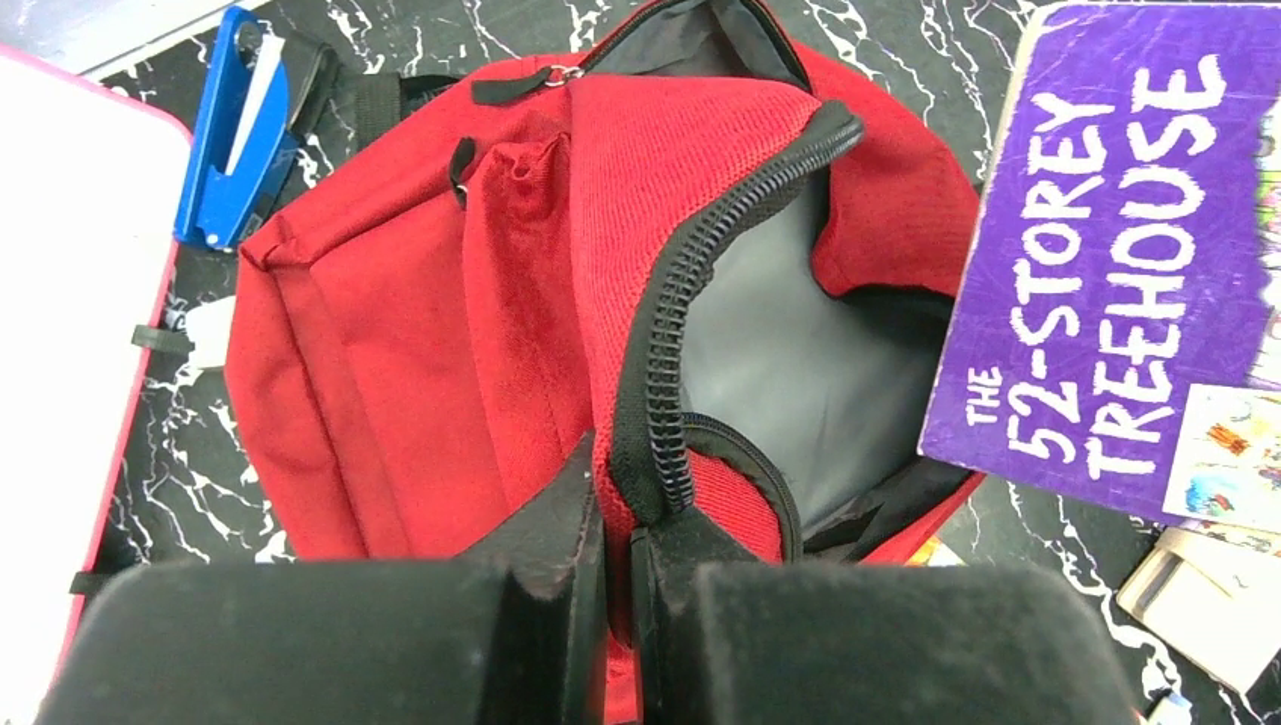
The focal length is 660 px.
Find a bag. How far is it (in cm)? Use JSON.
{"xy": [633, 252], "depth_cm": 11.3}
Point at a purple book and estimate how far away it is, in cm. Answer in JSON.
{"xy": [1118, 301], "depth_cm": 17.1}
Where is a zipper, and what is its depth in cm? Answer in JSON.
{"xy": [771, 484], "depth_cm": 15.6}
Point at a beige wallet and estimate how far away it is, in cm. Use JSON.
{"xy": [1203, 588], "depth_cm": 36.8}
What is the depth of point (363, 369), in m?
0.334
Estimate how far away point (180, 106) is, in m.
0.429
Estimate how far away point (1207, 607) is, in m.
0.368
